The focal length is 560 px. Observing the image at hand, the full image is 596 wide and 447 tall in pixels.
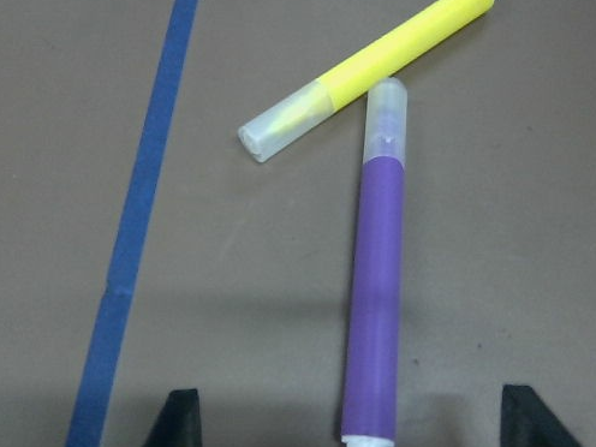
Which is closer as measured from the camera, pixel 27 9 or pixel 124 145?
pixel 124 145

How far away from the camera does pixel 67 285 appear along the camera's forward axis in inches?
7.25

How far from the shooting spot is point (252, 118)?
0.705 feet

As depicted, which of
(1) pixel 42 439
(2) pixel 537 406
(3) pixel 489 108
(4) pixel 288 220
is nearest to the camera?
(2) pixel 537 406

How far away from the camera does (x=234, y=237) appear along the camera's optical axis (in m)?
0.19

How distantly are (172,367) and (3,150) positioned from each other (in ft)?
0.34

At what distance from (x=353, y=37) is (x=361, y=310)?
12.2 centimetres

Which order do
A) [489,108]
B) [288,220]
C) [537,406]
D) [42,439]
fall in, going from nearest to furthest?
1. [537,406]
2. [42,439]
3. [288,220]
4. [489,108]

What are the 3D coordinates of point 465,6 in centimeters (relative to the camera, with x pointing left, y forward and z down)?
(-7.0, 22.9, -9.1)

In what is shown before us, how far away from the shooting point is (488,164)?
211 millimetres

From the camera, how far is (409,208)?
0.20 m

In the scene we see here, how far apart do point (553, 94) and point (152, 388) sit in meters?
0.19

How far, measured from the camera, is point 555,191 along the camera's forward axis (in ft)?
0.68

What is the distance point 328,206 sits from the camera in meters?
0.20

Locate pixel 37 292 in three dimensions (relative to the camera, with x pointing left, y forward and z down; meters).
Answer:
(0.084, 0.183, 0.022)

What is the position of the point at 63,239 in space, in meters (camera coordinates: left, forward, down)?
(0.080, 0.191, 0.005)

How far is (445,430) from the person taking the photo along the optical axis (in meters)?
0.17

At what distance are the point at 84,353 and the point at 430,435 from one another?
0.11 metres

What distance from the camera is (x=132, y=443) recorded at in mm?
165

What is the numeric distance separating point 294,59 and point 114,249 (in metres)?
0.10

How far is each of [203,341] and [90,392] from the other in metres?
0.04

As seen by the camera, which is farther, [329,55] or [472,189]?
[329,55]
